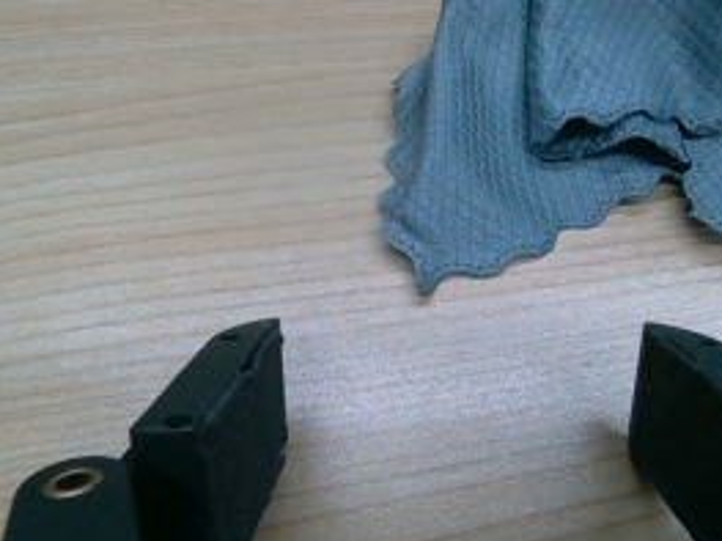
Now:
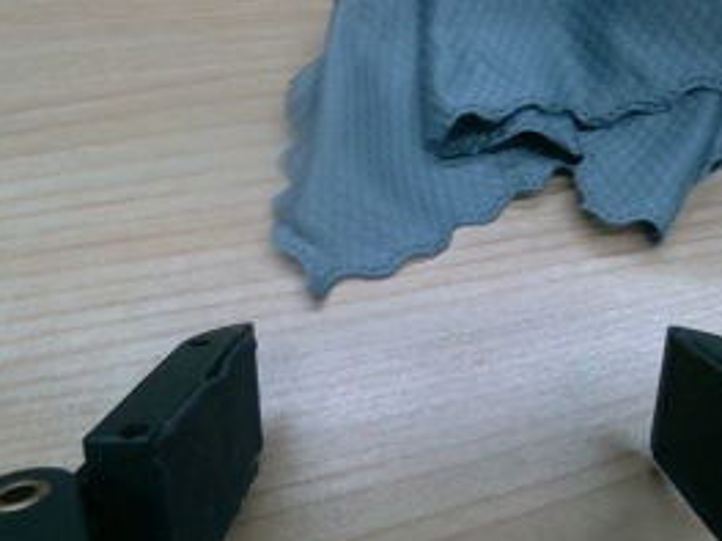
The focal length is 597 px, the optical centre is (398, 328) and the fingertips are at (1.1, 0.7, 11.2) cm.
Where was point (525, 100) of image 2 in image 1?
[634, 106]
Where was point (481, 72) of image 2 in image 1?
[587, 77]
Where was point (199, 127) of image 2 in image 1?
[305, 123]
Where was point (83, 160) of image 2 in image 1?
[194, 151]
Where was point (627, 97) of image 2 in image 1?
out of view
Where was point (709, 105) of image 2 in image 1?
out of view
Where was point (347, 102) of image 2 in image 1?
[456, 103]
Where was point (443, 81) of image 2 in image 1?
[550, 84]
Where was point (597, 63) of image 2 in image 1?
[706, 71]
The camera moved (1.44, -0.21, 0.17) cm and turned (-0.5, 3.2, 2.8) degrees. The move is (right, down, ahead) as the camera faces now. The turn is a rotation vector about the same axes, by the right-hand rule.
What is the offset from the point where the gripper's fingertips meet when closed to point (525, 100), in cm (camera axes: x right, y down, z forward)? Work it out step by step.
Match in image 1: (634, 106)
Lens distortion: small
Without the rotation = (634, 106) rotated by (0.5, -3.2, -2.8) degrees = (586, 94)
Parallax in x = 586 - 525 = 61 px
Pixels from centre = 586 - 398 = 188 px
Depth = (focal length · move right - pixels from centre · move ahead) / parallax = (597 · 1.44 - 188 · 0.17) / 61 = (859.68 - 31.96) / 61 = 827.72 / 61 = 13.6 cm
Right of the camera = (x - centre x) · depth / focal length = (525 - 398) · 13.6 / 597 = 2.9 cm
Down from the camera = (y - centre y) · depth / focal length = (100 - 328) · 13.6 / 597 = -5.2 cm
Offset = (right, down, depth) - fingertips = (2.9, -5.2, 13.6) - (1.1, 0.7, 11.2) = (1.8, -5.9, 2.4) cm
Would closing now pinch that exact spot? no
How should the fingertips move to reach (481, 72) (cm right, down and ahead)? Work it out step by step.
Match in image 1: (587, 77)
Lens distortion: small
Without the rotation = (587, 77) rotated by (0.5, -3.2, -2.8) degrees = (539, 67)
Parallax in x = 539 - 481 = 58 px
Pixels from centre = 539 - 398 = 141 px
Depth = (focal length · move right - pixels from centre · move ahead) / parallax = (597 · 1.44 - 141 · 0.17) / 58 = (859.68 - 23.97) / 58 = 835.71 / 58 = 14.4 cm
Right of the camera = (x - centre x) · depth / focal length = (481 - 398) · 14.4 / 597 = 2.0 cm
Down from the camera = (y - centre y) · depth / focal length = (72 - 328) · 14.4 / 597 = -6.2 cm
Offset = (right, down, depth) - fingertips = (2.0, -6.2, 14.4) - (1.1, 0.7, 11.2) = (0.9, -6.9, 3.2) cm
Would closing now pinch that exact spot? no
